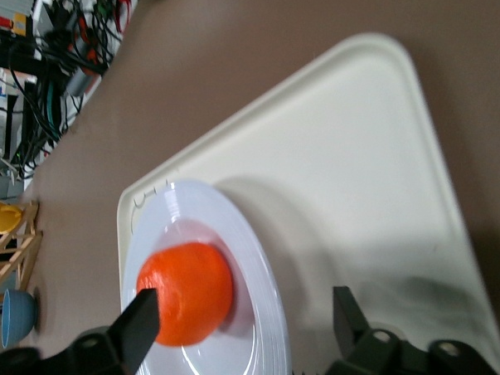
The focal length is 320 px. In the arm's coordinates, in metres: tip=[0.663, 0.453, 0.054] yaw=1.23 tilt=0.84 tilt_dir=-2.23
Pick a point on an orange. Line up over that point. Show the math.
Orange: pixel (191, 277)
Spot straight below the gripper: (309, 279)
Gap right in the picture: about -0.070 m
Gap up in the picture: about -0.001 m
Picture right, in the arm's axes = (cos(yaw), sin(yaw)) = (cos(1.23), sin(1.23)) = (0.334, 0.942)
Picture up, in the arm's axes = (-sin(yaw), cos(yaw)) = (-0.942, 0.334)
Move = gap right * picture right + gap up * picture up = -0.070 * (0.334, 0.942) + (-0.001) * (-0.942, 0.334) = (-0.022, -0.066) m
Goal = tip + move = (0.663, 0.453) + (-0.022, -0.066) = (0.641, 0.387) m
Length of the move = sqrt((-0.022)^2 + (-0.066)^2) = 0.070 m
Lined up before moving (within 0.02 m)? 0.070 >= 0.02, so no
